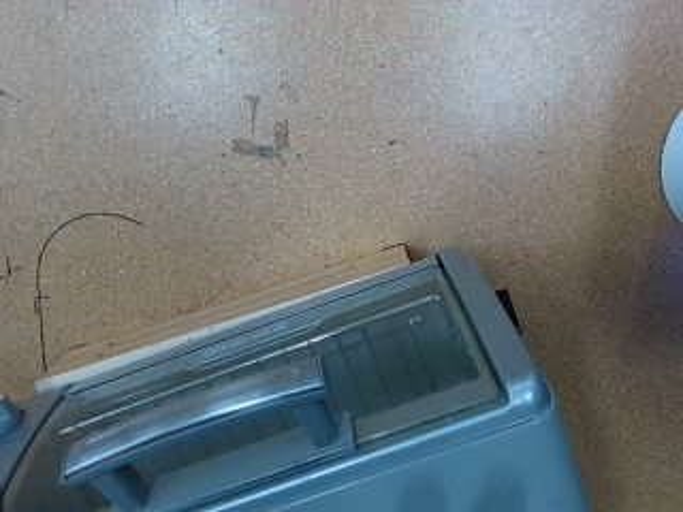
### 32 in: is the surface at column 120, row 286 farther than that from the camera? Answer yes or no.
no

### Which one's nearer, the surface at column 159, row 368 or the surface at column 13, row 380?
surface at column 159, row 368

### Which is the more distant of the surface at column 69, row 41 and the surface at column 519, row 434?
surface at column 69, row 41

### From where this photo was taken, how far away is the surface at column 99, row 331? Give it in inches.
22.0

